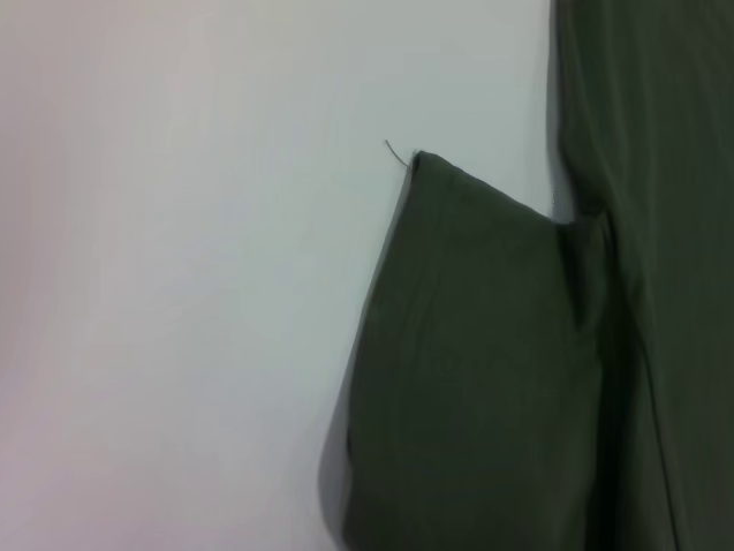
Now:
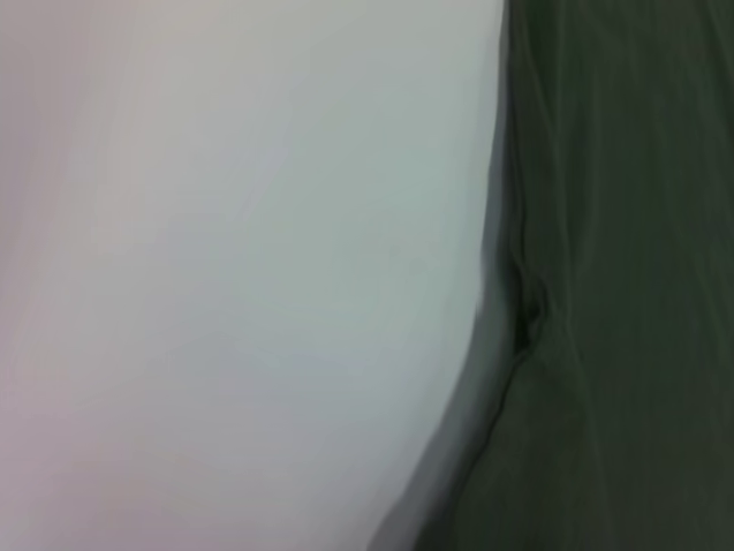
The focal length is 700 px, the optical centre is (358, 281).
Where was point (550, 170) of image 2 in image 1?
[610, 115]
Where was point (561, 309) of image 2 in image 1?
[633, 235]
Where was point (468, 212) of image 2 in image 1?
[544, 159]
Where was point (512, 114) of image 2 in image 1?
[571, 70]
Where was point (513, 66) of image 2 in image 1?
[567, 27]
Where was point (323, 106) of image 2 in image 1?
[419, 83]
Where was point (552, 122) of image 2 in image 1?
[607, 73]
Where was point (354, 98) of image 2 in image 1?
[442, 73]
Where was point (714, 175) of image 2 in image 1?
out of view
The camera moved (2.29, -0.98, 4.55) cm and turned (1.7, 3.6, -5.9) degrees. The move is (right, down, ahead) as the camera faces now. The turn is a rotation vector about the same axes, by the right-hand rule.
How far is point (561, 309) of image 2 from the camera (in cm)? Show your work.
Same point in image 1: (633, 235)
Lens distortion: small
With the camera's turn undone = (633, 235) rotated by (-1.7, -3.6, 5.9) degrees = (585, 282)
Parallax in y = 282 - 309 = -27 px
Pixels from centre = 282 - 281 = 1 px
Depth = (focal length * move down - pixels from centre * move ahead) / parallax = (700 * (-0.98) - 1 * 4.55) / (-27) = (-686 - 4.55) / (-27) = -690.55 / (-27) = 25.6 cm
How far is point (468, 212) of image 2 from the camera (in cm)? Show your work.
Same point in image 1: (544, 159)
Lens distortion: small
With the camera's turn undone = (544, 159) rotated by (-1.7, -3.6, 5.9) degrees = (507, 199)
Parallax in x = 507 - 468 = 39 px
Pixels from centre = 507 - 358 = 149 px
Depth = (focal length * move right - pixels from centre * move ahead) / parallax = (700 * 2.29 - 149 * 4.55) / 39 = (1603 - 677.95) / 39 = 925.05 / 39 = 23.7 cm
